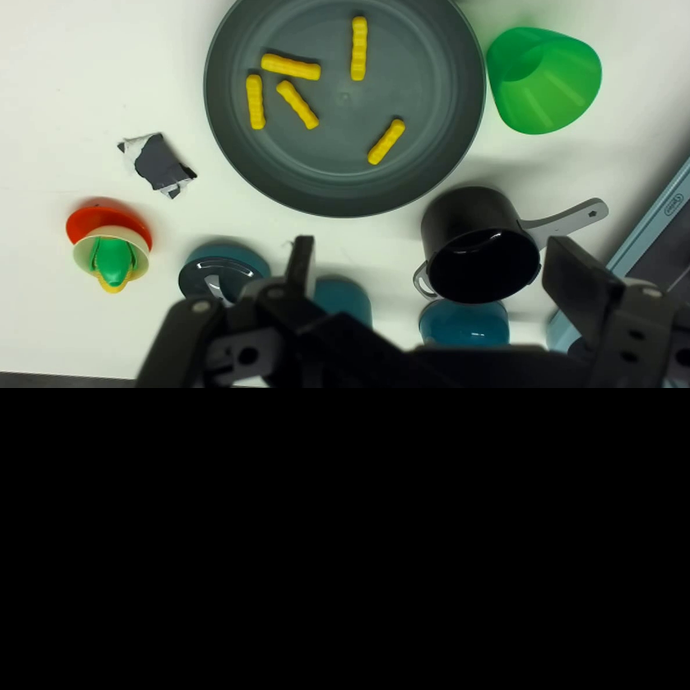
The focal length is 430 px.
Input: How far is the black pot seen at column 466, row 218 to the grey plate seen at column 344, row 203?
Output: 12.8 cm
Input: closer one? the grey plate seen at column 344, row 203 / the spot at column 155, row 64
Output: the spot at column 155, row 64
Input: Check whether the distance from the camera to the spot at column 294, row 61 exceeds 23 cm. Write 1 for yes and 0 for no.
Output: 1
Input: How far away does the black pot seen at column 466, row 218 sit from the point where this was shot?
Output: 42.5 cm
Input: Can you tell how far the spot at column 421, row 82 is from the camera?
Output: 40.1 cm
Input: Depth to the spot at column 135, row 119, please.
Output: 43.2 cm
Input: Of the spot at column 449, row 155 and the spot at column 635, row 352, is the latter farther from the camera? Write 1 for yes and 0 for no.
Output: 0
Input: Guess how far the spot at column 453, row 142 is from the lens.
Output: 41.7 cm
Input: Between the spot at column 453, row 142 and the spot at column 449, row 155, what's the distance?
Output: 1.3 cm
